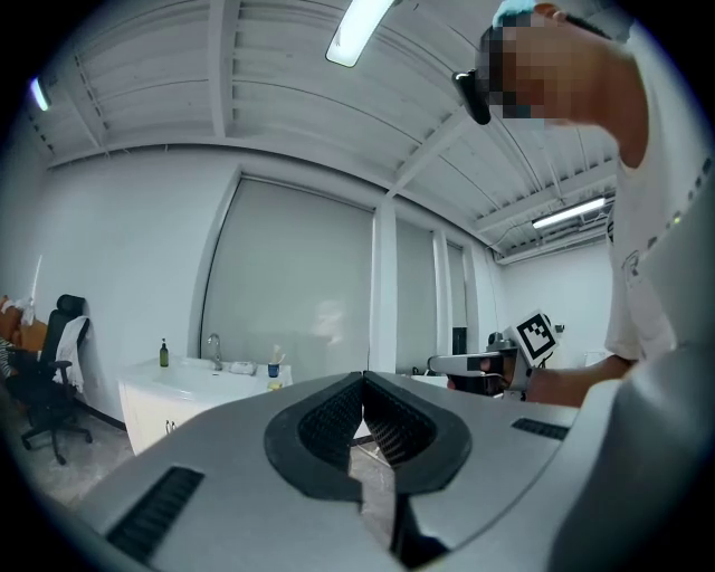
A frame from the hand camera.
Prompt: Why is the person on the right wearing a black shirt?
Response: The shirt is actually white.

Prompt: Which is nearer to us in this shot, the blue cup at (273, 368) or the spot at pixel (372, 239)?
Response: blue cup at (273, 368)

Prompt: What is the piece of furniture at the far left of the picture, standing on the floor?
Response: A black office chair.

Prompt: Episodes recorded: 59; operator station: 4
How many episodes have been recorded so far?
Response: 59 episodes

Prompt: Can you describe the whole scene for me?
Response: A wide fisheye view looks past a grey gripper with black textured fingertips into a white room with tall covered windows and ceiling lights. A white sink cabinet holding a bottle and a few small items stands by the wall, with an office chair to its left. On the right, a person in a white shirt with something strapped to their head holds a device with a black-and-white square marker on it.

